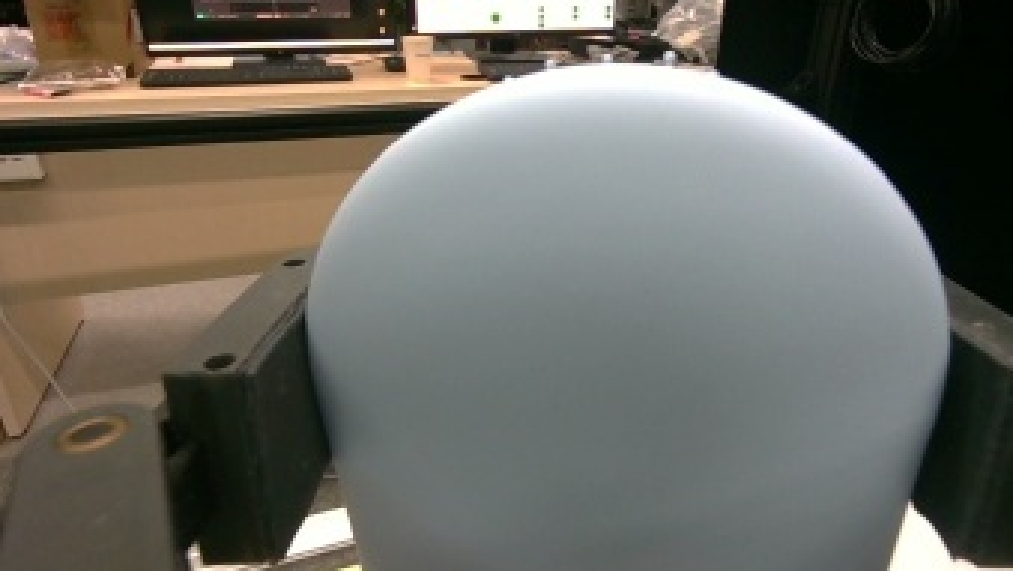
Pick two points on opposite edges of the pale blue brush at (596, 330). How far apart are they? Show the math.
True span ≈ 7.3 cm
Edges: (309, 330), (948, 330)
Apparent span = 948 - 309 = 639 px
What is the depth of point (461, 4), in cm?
175.4
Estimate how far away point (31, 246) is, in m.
1.329
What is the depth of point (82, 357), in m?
1.753
